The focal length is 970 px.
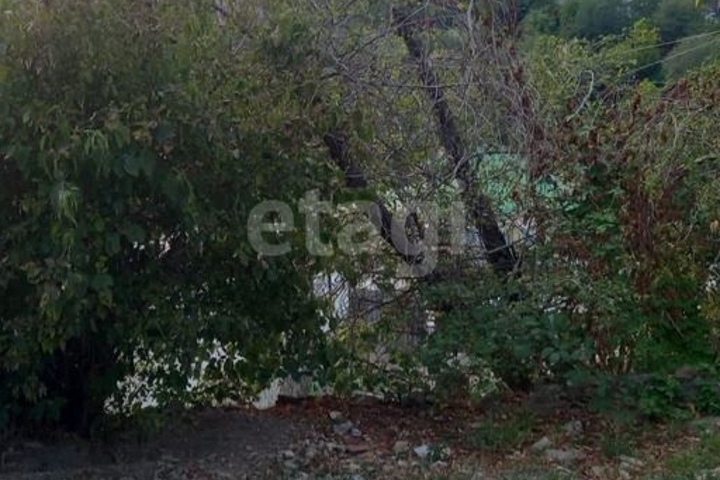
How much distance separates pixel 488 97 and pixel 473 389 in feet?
6.39

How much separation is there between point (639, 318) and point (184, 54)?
3.35 m

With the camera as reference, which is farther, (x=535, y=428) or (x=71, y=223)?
(x=535, y=428)

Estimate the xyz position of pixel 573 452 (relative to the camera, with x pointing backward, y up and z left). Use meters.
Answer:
(-5.73, -1.25, -1.25)

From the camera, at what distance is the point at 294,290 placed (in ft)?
17.4

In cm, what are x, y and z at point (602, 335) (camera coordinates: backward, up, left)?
(-625, -61, -156)

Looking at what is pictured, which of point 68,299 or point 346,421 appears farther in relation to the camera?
point 346,421

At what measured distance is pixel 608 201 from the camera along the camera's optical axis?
6472mm

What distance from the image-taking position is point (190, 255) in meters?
4.95

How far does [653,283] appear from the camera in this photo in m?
6.45

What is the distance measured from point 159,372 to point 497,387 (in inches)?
92.9

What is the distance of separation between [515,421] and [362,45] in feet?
8.65

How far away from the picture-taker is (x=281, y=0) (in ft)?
19.3

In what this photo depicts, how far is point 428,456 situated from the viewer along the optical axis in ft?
18.4

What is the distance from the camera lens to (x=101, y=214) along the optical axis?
14.7 ft

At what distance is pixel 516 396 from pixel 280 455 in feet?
5.99

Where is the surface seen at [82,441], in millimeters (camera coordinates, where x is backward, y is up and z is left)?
(-5430, -1119, 1545)

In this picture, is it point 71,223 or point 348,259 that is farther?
point 348,259

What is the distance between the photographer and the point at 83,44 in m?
4.32

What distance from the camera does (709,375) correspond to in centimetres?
661

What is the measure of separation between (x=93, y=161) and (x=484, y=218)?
3156 millimetres
